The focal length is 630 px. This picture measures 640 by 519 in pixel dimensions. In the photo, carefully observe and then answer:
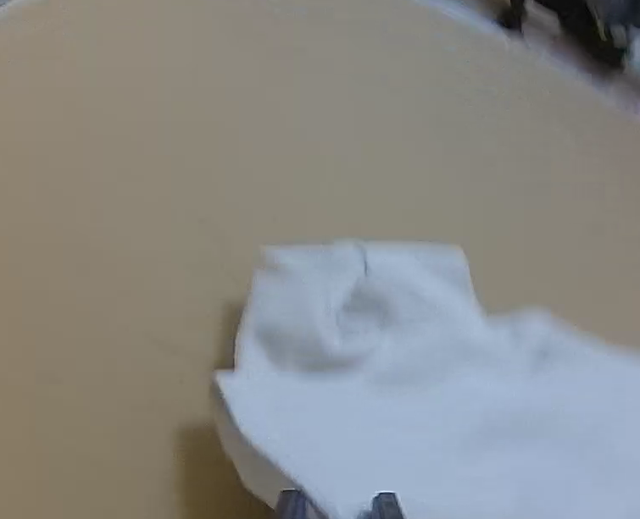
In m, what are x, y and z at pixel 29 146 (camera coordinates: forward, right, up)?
(0.383, -0.190, 0.079)

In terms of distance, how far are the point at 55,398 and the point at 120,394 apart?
0.098 ft

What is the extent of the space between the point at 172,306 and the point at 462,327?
0.487 ft

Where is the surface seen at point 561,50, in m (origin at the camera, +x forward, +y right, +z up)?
(1.892, 0.770, 0.707)

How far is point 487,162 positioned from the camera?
2.114 ft

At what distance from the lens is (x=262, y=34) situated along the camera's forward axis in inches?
27.54

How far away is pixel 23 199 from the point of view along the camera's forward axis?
342mm

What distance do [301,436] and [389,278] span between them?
0.358 feet

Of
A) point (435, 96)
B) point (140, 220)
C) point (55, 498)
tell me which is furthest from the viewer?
point (435, 96)

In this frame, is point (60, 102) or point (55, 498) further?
point (60, 102)

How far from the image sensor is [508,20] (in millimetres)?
1842

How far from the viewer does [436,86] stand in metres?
0.79

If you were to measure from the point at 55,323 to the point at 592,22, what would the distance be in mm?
2050

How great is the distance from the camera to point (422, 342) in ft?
0.96

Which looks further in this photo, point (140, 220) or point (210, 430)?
point (140, 220)

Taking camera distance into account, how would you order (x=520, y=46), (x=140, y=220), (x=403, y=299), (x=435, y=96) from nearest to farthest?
(x=403, y=299)
(x=140, y=220)
(x=435, y=96)
(x=520, y=46)

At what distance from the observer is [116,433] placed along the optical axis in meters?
0.25

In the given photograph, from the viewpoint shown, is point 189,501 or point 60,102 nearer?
point 189,501

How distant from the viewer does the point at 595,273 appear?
55.3cm

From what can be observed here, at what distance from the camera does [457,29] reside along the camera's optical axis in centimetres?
117.3

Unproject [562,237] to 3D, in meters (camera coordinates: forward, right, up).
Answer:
(0.584, 0.233, 0.026)

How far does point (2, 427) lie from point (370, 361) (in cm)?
15.9

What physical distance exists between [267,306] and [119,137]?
0.22 m
